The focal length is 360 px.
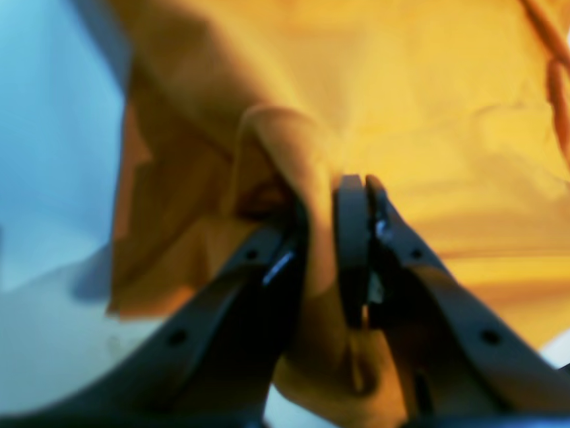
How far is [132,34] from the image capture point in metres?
0.16

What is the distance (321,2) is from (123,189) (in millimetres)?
134

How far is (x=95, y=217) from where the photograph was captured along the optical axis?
0.579 feet

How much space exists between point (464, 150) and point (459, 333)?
20.4cm

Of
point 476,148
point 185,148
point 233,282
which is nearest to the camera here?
point 233,282

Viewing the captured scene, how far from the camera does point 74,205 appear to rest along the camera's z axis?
17.4 cm

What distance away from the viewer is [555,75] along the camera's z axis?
0.28m

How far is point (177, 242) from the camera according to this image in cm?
16.9

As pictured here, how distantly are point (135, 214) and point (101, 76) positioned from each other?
61mm

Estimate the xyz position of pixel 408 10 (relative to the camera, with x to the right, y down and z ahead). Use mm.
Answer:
(74, -123, 209)

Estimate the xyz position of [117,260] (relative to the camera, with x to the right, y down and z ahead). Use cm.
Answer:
(-7.5, 2.1, 17.5)

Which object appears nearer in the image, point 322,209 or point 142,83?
point 322,209

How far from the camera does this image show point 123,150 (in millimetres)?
171

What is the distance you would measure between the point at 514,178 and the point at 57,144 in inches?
11.07

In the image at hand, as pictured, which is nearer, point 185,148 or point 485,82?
point 185,148

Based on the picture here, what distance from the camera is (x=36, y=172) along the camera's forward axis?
6.58 inches

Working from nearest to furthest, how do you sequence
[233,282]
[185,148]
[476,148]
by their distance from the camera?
[233,282] < [185,148] < [476,148]

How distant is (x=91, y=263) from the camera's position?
0.18 meters

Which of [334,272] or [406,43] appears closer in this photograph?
[334,272]

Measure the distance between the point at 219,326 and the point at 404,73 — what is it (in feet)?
0.63

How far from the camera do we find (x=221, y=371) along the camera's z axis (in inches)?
2.67

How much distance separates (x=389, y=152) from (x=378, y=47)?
0.192 ft

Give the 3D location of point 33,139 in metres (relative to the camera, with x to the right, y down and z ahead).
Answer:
(-0.103, -0.031, 0.165)
